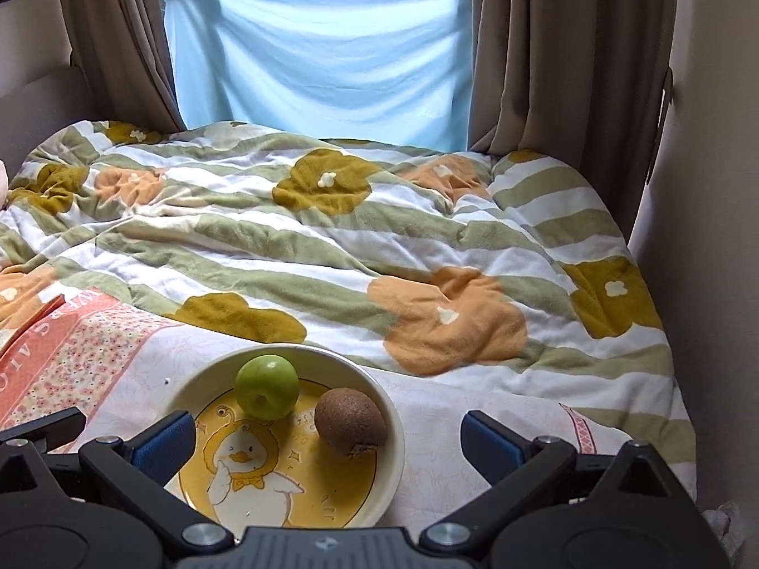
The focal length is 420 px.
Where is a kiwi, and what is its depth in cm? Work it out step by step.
Location: (351, 424)
Opposite edges: (316, 428), (379, 411)
Span in the image = sqrt((379 - 316)**2 + (428 - 411)**2) = 65 px
Actual span ~ 5.0 cm
Distance from the camera = focal length * actual span / span in the image = 420 * 5.0 / 65 = 32.3 cm
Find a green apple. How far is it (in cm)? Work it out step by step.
Location: (267, 384)
Opposite edges: (267, 354), (267, 420)
Span in the image = 420 - 354 = 66 px
Actual span ~ 5.4 cm
Distance from the camera = focal length * actual span / span in the image = 420 * 5.4 / 66 = 34.4 cm
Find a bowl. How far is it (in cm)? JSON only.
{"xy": [298, 484], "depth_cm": 30.7}
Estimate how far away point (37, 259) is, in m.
0.89
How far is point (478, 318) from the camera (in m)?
0.66
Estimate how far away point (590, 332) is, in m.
0.64
